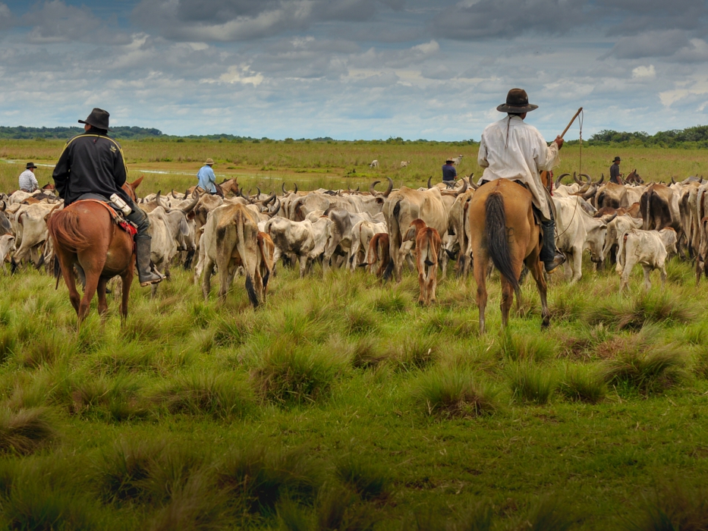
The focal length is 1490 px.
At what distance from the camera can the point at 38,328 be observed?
54.0 ft

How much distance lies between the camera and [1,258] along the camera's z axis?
1007 inches

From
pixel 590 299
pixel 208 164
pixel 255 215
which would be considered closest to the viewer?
pixel 590 299

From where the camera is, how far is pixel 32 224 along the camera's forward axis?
2905cm

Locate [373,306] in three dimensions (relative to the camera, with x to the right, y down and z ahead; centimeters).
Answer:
(27, 56, 2030)

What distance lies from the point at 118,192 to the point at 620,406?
23.8 feet

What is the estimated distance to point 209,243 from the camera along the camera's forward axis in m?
20.5

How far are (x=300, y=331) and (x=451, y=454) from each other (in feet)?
19.1

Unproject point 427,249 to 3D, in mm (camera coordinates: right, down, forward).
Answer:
(1059, -235, 21476)

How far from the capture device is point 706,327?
1681cm

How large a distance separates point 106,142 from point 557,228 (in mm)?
9352

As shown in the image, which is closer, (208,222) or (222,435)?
(222,435)

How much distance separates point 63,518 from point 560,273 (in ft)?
62.2

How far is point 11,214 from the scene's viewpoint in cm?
3220

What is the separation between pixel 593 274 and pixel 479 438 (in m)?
16.2

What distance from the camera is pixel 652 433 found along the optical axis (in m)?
10.8

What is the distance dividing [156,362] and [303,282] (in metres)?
10.8

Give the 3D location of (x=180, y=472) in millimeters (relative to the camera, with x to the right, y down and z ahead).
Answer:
(-1013, 1210, 8689)

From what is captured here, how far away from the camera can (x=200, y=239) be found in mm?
23891

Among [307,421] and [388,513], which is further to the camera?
[307,421]

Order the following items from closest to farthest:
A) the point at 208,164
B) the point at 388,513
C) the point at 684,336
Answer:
the point at 388,513, the point at 684,336, the point at 208,164

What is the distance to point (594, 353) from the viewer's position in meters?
15.0
